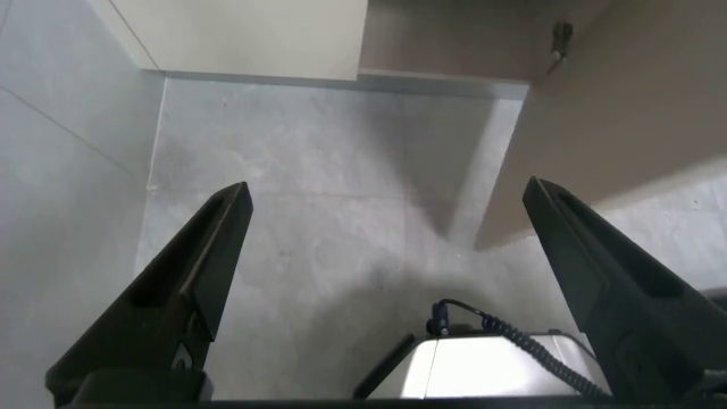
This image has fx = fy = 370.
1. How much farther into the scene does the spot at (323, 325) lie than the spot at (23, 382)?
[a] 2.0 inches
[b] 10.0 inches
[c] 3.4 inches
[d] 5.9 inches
b
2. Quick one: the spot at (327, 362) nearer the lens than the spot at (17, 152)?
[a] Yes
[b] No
b
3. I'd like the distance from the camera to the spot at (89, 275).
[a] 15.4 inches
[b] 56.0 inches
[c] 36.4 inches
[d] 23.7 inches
d
